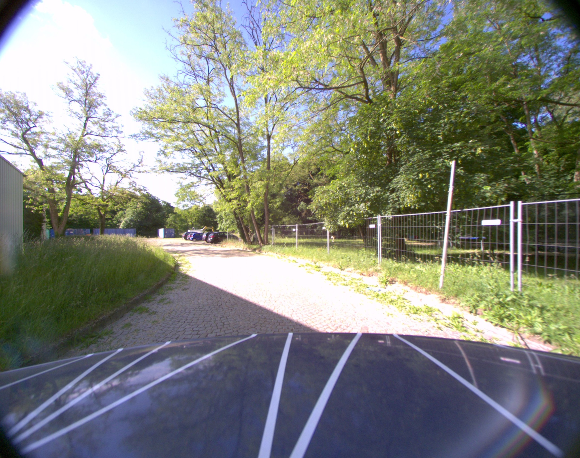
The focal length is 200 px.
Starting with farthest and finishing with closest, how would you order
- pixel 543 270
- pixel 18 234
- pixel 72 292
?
pixel 18 234 > pixel 543 270 > pixel 72 292

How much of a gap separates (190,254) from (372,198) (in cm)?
1433

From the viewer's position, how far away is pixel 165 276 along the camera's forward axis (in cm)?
745

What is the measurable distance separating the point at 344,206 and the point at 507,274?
19.2 feet

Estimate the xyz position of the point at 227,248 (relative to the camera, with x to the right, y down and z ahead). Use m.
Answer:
(-7.00, 1.84, 22.27)

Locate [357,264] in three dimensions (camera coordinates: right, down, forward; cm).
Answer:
(260, 131, 792)

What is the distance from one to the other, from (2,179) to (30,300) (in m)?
9.24

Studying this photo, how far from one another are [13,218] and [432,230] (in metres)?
17.4

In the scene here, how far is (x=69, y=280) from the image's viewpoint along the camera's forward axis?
4.24 m

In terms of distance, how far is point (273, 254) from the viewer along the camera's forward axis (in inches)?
569

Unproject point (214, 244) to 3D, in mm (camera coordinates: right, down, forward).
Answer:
(-10609, 1820, 28103)

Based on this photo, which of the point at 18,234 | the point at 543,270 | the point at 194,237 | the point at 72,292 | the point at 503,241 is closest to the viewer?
the point at 72,292

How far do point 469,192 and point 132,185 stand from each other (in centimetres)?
3006

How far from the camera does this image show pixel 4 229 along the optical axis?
836cm

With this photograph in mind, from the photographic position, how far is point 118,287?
504cm

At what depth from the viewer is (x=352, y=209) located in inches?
316

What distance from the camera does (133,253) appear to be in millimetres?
5941

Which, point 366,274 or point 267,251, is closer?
point 366,274

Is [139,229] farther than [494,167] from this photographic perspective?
Yes

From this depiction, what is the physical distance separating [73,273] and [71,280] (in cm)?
16

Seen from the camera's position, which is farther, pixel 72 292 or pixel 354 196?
pixel 354 196

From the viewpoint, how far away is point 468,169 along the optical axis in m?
6.05

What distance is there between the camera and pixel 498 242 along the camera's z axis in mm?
5947
